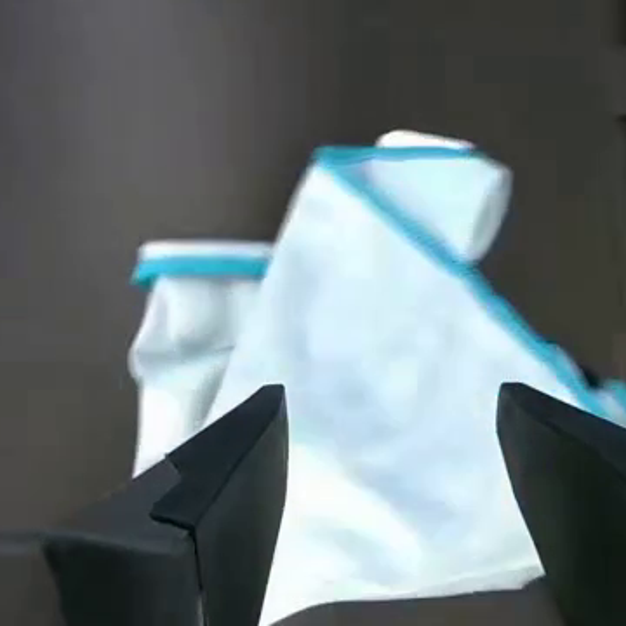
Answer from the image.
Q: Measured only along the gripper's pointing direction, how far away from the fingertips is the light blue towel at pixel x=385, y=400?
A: 7.4 cm
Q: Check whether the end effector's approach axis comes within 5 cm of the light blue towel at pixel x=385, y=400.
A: yep
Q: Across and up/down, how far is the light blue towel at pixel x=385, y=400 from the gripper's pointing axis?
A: 0.5 cm to the right, 3.6 cm down
